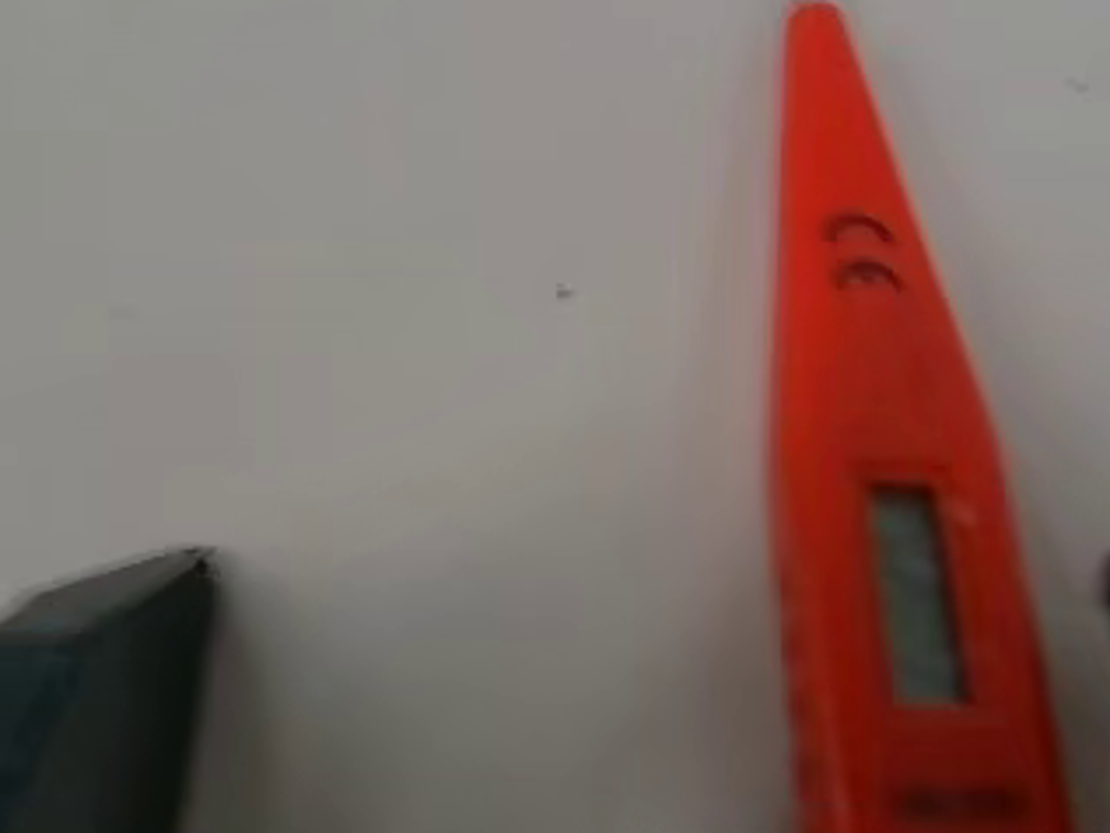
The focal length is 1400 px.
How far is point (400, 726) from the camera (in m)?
0.102
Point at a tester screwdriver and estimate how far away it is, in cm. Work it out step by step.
Location: (915, 694)
Edge pixels: (780, 620), (1024, 591)
Span in the image = √((1024 - 780)² + (620 - 591)²) = 246 px
Real span ≈ 1.7 cm
Distance from the camera = focal length × real span / span in the image = 1400 × 1.7 / 246 = 9.7 cm
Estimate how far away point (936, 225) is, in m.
0.116
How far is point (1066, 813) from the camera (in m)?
0.089
